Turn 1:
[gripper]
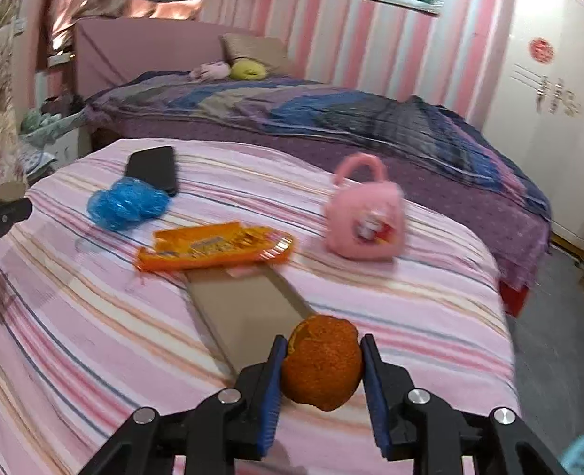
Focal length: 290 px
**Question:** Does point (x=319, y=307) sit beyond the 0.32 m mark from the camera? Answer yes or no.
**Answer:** No

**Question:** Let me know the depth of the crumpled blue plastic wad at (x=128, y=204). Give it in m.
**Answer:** 0.257 m

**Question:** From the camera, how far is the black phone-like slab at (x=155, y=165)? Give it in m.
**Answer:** 0.378 m

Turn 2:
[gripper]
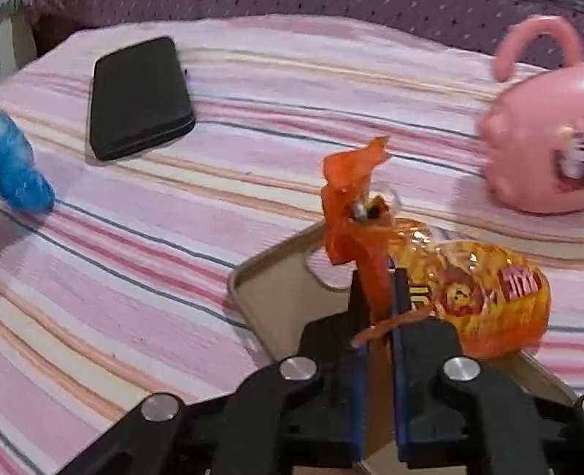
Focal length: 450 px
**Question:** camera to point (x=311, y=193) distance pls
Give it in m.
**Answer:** 0.220 m

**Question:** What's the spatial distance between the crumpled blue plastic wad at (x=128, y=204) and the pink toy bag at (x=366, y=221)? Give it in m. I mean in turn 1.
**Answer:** 0.231 m

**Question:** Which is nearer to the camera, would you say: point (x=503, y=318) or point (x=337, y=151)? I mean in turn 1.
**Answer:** Point (x=503, y=318)

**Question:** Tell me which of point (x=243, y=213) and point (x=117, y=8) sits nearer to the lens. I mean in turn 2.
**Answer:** Point (x=243, y=213)

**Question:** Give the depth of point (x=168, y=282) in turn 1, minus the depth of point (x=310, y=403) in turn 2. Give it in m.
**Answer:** 0.149 m

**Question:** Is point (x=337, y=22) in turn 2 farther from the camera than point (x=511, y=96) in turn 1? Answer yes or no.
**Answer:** No

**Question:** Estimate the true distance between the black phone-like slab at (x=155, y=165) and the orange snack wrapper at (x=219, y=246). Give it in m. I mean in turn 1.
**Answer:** 0.214 m

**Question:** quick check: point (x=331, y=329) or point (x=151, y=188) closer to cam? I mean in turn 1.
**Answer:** Point (x=331, y=329)

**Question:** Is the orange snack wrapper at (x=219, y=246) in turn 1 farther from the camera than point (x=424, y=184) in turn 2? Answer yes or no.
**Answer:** Yes

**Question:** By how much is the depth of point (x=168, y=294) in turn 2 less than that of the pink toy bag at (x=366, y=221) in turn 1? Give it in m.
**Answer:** 0.059 m

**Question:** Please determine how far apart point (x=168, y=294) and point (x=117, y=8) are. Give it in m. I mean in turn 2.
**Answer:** 1.047 m

